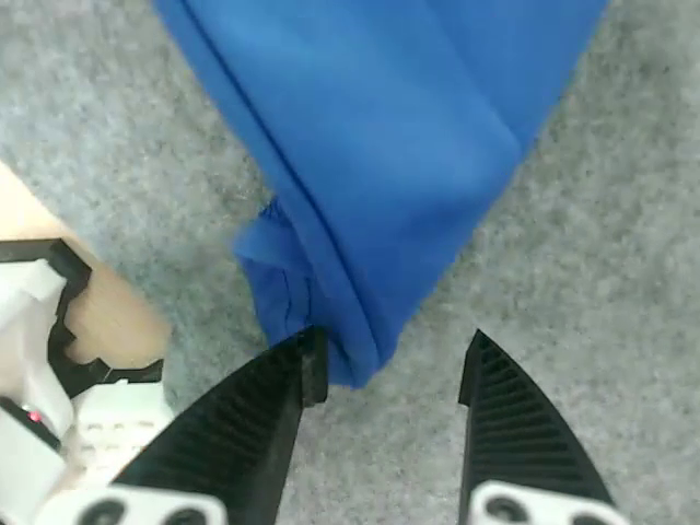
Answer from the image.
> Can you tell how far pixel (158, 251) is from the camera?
14.6cm
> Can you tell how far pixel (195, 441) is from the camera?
8.9cm
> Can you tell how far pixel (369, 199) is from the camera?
13.2cm
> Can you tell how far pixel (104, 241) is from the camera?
14.4cm
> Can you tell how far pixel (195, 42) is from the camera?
12.2cm
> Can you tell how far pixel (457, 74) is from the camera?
12.5cm
